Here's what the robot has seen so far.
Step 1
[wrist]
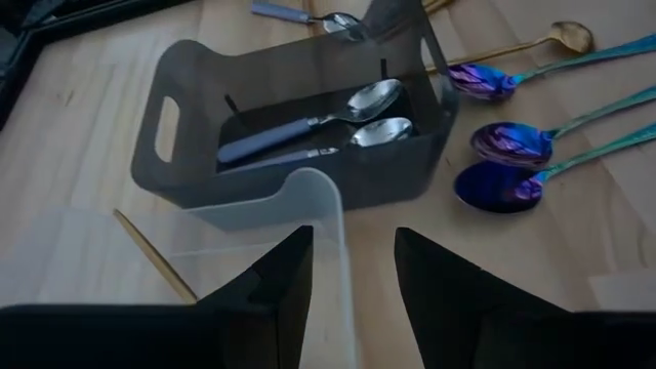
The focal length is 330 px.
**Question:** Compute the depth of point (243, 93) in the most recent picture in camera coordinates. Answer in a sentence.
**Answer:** It's 30 cm away.

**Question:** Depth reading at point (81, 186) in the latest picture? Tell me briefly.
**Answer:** About 32 cm.

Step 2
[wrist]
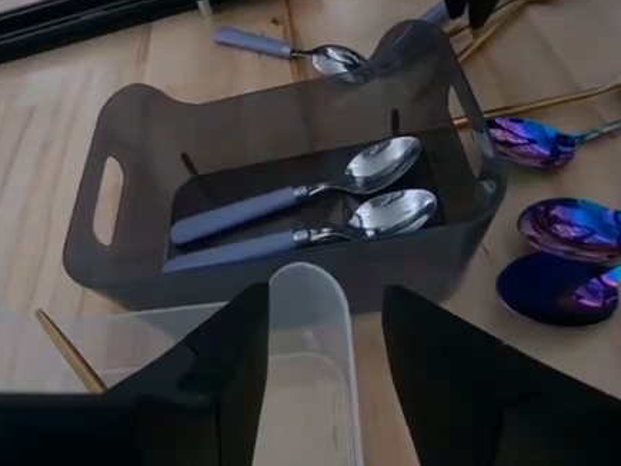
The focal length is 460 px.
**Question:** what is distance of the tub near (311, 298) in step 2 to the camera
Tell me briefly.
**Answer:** Estimated at 20 cm.

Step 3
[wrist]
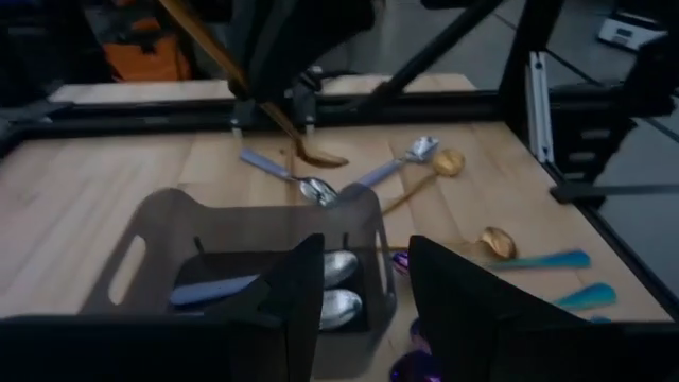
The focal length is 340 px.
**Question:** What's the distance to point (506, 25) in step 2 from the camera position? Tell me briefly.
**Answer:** Approximately 36 cm.

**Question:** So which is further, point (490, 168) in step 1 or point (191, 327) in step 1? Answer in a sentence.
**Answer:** I'd go with point (490, 168) in step 1.

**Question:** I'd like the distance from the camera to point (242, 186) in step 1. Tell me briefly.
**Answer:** Looks like 19 cm.

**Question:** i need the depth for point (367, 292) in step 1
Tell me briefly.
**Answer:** About 21 cm from the camera.

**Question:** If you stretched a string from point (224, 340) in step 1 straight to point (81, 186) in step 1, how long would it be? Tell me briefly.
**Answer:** Looks like 36 cm.

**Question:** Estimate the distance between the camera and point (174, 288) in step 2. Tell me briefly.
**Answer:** About 20 cm.

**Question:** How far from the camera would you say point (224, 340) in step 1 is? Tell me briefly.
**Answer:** 4 cm or so.

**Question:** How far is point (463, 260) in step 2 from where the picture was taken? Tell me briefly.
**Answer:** Somewhere near 21 cm.

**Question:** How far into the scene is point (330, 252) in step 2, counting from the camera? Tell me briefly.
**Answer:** 18 cm from the camera.

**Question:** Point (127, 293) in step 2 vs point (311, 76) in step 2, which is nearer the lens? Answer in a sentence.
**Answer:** Point (127, 293) in step 2 is closest.

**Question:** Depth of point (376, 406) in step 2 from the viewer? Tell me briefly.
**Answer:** 22 cm or so.

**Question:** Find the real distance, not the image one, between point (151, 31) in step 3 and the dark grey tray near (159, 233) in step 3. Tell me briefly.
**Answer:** Roughly 230 cm in a straight line.

